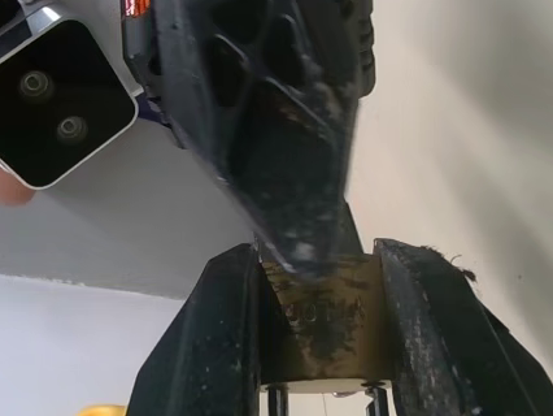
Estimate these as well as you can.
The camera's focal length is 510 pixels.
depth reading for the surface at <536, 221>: 8 inches
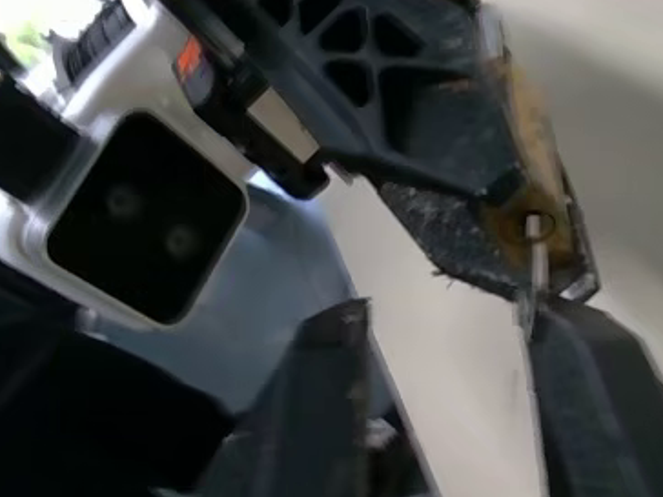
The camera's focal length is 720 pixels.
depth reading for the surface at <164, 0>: 5 inches
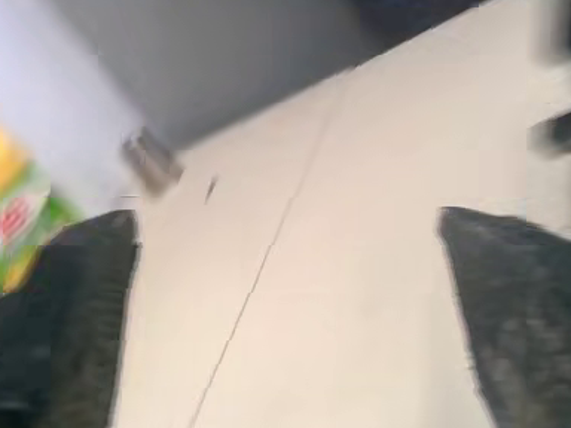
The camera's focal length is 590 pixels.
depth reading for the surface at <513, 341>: 3 inches
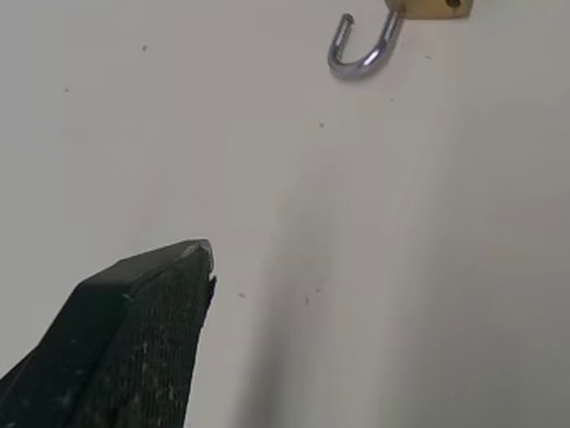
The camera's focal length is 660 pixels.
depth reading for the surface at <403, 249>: 6 inches
